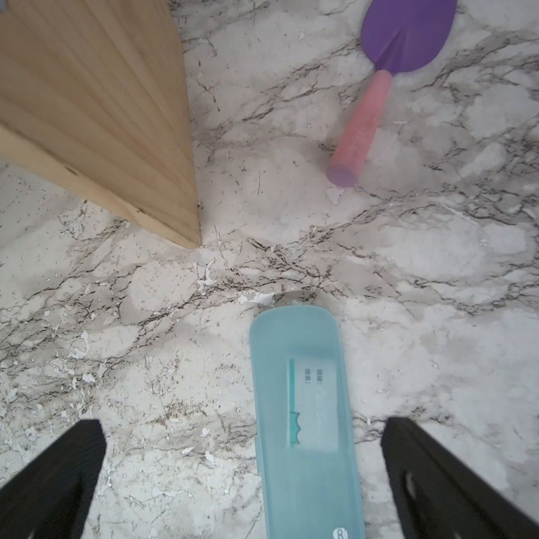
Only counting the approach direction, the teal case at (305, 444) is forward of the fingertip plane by 9 cm.
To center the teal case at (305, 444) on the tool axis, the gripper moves 5 cm right and 14 cm down.
